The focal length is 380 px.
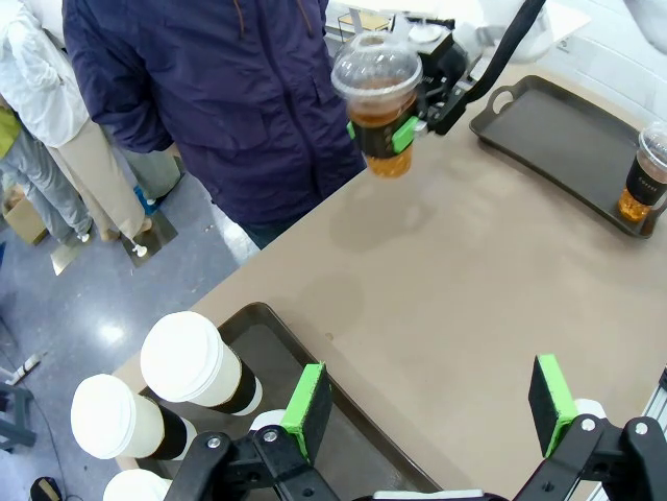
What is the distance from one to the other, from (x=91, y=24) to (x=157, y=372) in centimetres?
48.6

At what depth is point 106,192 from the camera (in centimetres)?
153.4

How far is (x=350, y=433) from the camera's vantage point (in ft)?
1.381

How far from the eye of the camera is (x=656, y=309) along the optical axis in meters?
0.414

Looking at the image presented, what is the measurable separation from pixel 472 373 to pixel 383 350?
0.119m

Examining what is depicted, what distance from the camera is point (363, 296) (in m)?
0.520

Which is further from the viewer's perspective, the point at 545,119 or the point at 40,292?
the point at 40,292

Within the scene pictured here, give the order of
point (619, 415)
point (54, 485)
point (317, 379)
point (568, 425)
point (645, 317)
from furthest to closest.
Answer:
point (54, 485)
point (645, 317)
point (619, 415)
point (317, 379)
point (568, 425)

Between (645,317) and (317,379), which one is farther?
(645,317)

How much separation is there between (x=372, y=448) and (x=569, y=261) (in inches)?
15.13

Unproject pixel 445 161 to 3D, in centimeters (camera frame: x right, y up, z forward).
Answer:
(19.7, 16.6, 63.1)

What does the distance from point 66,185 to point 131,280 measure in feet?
2.307

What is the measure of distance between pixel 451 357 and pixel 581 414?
39.1cm

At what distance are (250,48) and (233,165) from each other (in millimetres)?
222

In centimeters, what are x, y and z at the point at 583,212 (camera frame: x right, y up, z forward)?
(41.2, 7.2, 52.6)

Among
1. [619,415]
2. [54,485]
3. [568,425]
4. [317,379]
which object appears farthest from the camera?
[54,485]

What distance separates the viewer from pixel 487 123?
2.160ft

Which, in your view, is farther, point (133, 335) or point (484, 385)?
point (133, 335)

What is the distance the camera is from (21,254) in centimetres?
204.3

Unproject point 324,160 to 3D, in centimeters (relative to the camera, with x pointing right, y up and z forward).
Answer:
(-1.6, 18.0, 69.7)

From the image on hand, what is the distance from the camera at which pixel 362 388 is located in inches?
17.78

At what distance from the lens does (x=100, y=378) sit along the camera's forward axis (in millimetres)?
324

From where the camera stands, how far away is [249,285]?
0.562m
